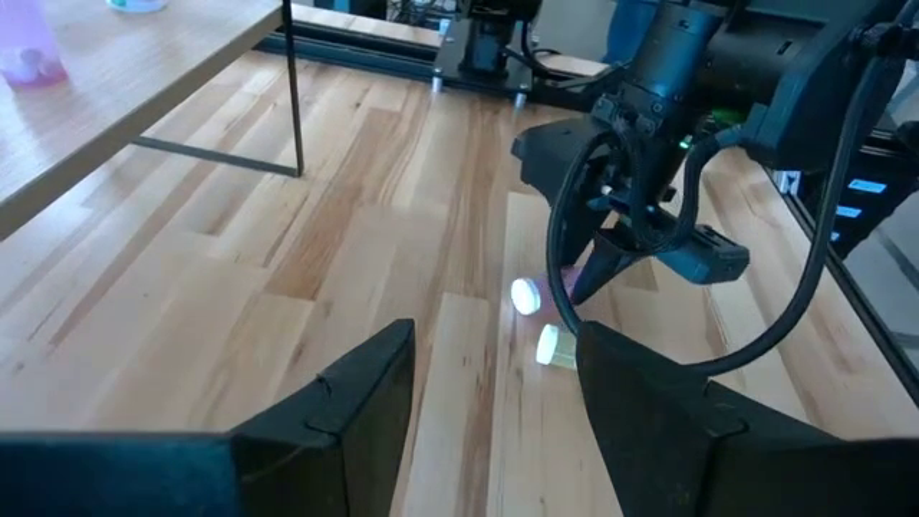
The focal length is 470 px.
Relative to the camera, what is the 3D location of the pink bottle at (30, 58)? Give three values in inches along the axes x right, y up, z backward. (-7.5, 3.5, -8.0)
